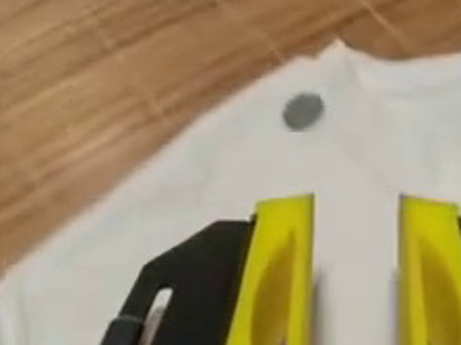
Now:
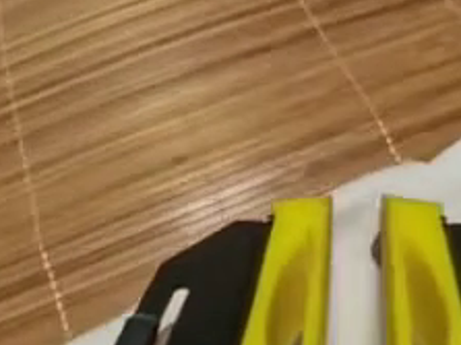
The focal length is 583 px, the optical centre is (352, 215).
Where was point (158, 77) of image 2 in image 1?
[103, 49]
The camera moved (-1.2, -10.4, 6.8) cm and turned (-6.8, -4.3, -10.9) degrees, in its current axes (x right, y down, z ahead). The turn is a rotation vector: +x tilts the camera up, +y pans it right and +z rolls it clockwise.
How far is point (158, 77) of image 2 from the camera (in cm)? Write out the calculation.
Match in image 1: (103, 49)
Lens distortion: too large to triangulate
Depth ≈ 26.3 cm
